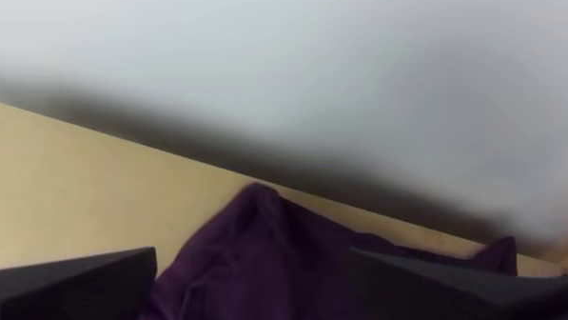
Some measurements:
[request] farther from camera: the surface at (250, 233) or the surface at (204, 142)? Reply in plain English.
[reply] the surface at (204, 142)
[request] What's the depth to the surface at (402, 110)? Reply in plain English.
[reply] 0.399 m, roughly.
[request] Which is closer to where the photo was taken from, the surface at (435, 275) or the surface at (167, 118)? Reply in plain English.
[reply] The surface at (435, 275) is nearer.
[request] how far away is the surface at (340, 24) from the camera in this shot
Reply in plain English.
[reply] The surface at (340, 24) sits about 0.318 m away.
